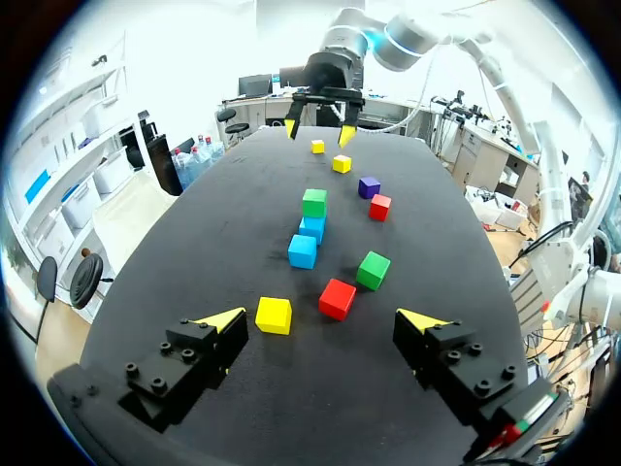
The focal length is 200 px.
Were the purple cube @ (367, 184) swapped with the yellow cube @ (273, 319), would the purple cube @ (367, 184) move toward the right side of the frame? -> no
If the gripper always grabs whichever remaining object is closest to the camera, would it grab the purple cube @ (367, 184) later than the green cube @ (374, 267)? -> yes
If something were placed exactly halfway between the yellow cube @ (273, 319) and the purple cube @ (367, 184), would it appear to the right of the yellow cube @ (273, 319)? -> yes
